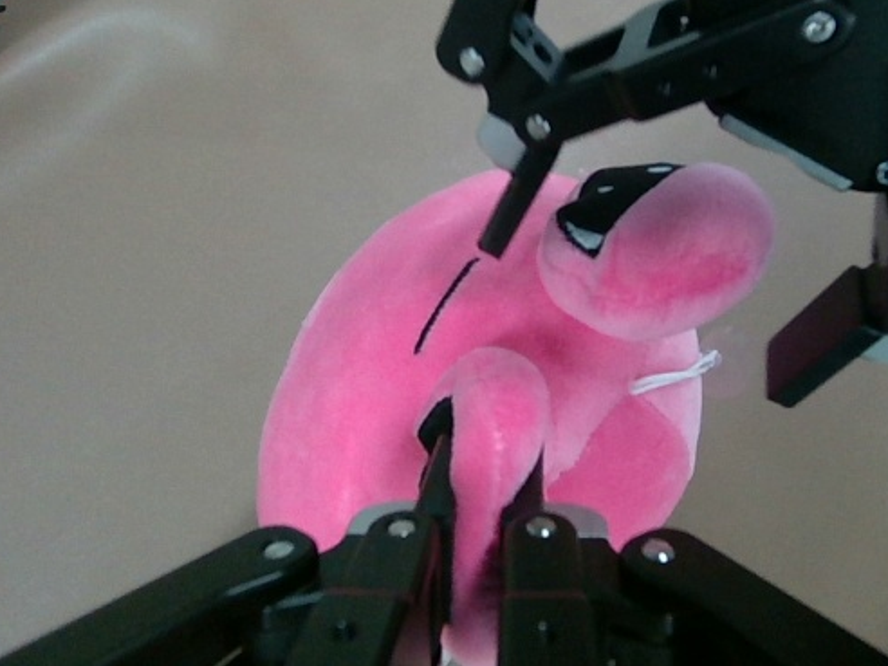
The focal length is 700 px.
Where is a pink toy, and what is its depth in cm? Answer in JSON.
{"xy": [558, 343], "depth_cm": 16.6}
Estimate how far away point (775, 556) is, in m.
0.58
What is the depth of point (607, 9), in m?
0.68
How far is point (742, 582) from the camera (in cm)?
10.3
